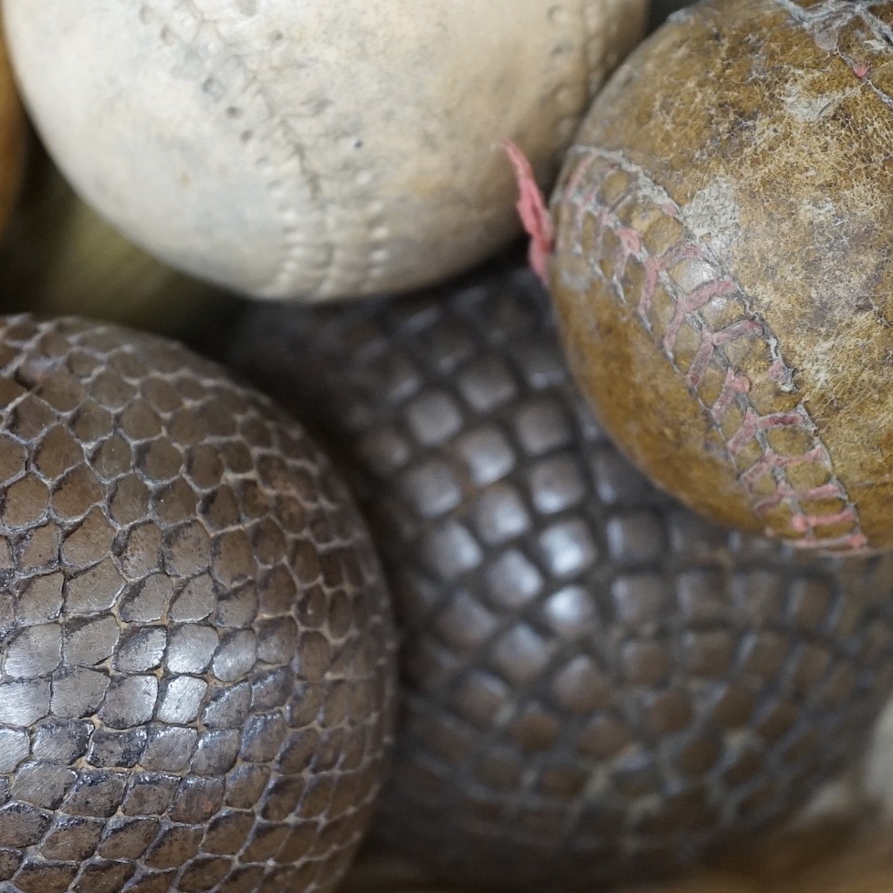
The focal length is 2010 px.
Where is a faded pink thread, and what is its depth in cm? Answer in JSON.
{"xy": [532, 212], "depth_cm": 25.3}
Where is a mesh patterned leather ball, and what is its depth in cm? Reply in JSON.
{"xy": [39, 667], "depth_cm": 22.7}
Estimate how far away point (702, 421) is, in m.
0.233
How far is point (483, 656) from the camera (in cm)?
27.5
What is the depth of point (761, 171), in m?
0.225
